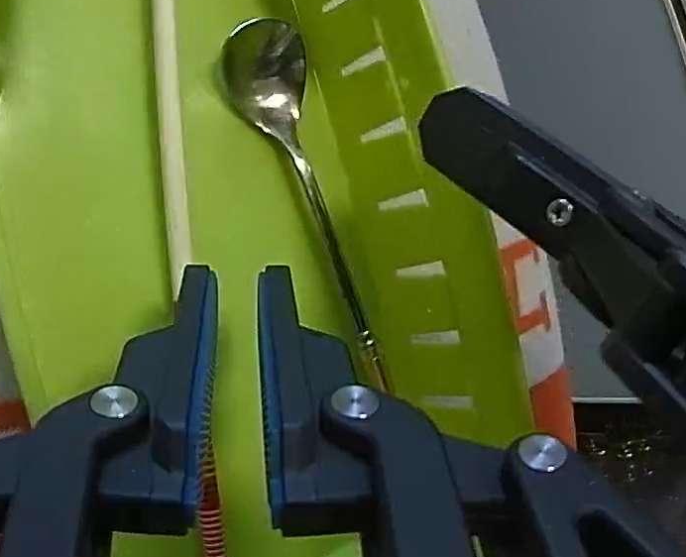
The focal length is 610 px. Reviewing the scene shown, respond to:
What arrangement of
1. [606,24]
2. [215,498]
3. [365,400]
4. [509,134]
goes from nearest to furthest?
[365,400] < [509,134] < [215,498] < [606,24]

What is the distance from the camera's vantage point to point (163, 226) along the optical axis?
148mm

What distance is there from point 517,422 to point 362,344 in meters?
0.052

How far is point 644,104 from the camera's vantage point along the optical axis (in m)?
0.501

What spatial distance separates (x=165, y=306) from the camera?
0.148 metres

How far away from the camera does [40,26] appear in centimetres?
12.8

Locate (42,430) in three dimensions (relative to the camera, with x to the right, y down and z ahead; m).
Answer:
(-0.038, 0.022, 0.072)

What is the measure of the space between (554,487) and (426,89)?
11.2cm

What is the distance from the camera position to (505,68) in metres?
0.602

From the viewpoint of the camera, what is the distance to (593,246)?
0.102m

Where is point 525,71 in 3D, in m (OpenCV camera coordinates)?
(0.193, -0.201, 0.584)

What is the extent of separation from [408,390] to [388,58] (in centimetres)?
9.9

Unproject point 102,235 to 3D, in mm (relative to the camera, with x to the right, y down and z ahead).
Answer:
(-57, -9, 138)

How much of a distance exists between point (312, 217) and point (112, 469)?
0.373 ft

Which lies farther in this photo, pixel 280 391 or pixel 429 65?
pixel 429 65

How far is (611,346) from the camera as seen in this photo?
8.6 cm

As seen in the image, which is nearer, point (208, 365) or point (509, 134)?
point (208, 365)

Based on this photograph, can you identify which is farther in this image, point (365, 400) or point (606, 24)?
point (606, 24)

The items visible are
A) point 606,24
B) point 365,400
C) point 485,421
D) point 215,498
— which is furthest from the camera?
point 606,24

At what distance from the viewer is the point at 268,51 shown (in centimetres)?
15.7

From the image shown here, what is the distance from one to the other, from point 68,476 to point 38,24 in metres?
0.115

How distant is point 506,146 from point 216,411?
0.096m

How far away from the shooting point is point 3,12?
0.399 feet
